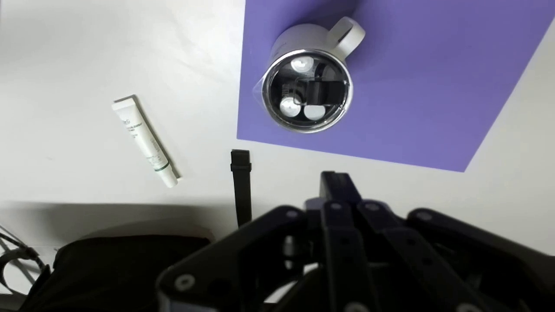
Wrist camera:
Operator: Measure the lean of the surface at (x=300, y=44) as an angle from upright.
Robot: 1 degree
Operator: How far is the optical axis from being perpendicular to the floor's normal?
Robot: 55 degrees
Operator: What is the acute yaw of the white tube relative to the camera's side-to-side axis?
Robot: 66 degrees
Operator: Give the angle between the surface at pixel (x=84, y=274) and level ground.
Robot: 82 degrees
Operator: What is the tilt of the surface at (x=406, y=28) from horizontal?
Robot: 0 degrees
